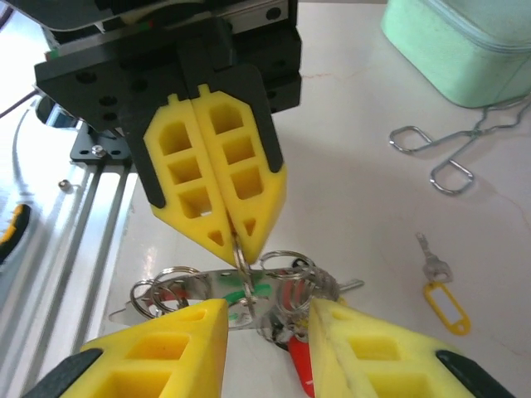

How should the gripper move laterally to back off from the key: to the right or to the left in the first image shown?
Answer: left
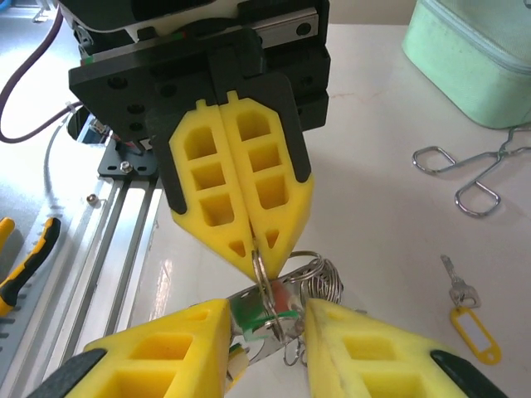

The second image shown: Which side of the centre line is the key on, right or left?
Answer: right
